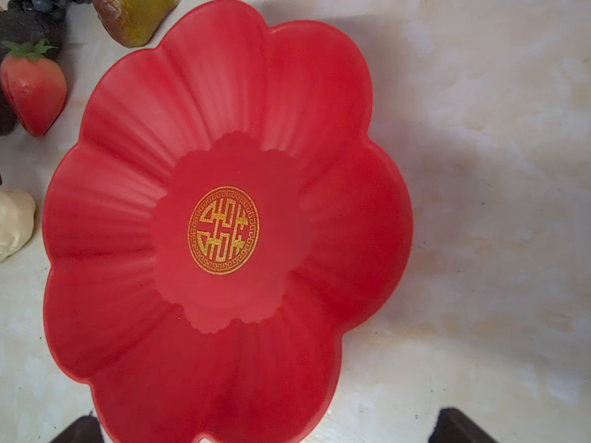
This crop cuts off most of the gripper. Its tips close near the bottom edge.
Q: Hey, is the pear near [132, 6] within 0.7 m of your fingertips right now?
A: yep
Q: left shift needed to align gripper with the red flower-shaped fruit bowl near [228, 213]?
A: yep
Q: How far forward is the red flower-shaped fruit bowl near [228, 213], measured from the fingertips along where the gripper points?
A: 0.167 m
